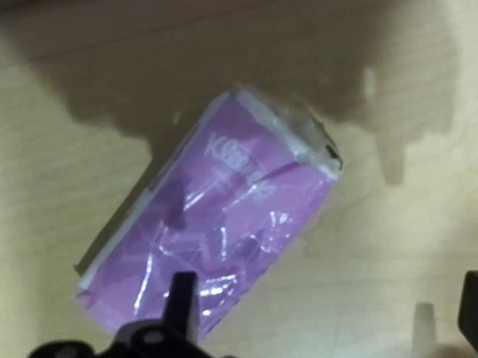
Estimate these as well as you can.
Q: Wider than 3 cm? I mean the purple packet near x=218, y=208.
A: Yes
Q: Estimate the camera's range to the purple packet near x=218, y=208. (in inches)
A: 8 in
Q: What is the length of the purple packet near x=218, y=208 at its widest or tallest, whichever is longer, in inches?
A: 5 in
